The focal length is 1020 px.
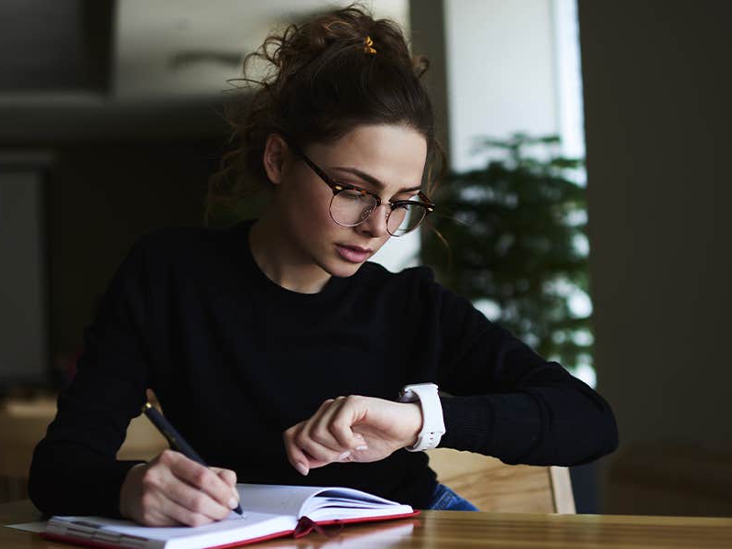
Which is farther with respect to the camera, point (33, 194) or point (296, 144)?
point (33, 194)

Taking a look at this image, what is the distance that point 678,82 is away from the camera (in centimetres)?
284

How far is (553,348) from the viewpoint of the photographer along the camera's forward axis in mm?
3905

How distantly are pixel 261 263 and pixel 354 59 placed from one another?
11.8 inches

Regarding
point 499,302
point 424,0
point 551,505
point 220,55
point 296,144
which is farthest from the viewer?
point 220,55

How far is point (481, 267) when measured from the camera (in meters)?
3.91

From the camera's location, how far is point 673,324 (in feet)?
9.47

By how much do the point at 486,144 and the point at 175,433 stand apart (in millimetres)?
2878

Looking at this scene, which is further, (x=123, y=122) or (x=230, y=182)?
(x=123, y=122)

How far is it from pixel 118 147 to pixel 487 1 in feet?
18.7

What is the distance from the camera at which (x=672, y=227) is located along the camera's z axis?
2.87 metres

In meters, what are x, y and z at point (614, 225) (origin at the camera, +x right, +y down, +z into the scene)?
(0.74, -0.15, 3.09)

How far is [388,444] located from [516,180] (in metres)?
2.83

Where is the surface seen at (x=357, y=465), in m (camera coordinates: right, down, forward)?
(-0.01, 0.24, 1.29)

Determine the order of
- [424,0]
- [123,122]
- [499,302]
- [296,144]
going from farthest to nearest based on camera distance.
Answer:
[123,122] → [424,0] → [499,302] → [296,144]

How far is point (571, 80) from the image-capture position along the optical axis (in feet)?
15.4

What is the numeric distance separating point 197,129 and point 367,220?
8.32 metres

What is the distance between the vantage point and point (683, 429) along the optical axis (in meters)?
2.89

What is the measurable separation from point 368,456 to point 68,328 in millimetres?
8755

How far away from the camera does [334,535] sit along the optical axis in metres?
0.98

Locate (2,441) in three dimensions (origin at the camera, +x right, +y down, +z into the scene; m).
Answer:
(-0.91, 0.42, 2.53)

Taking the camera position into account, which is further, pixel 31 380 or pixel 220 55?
pixel 31 380

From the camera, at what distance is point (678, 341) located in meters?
2.87
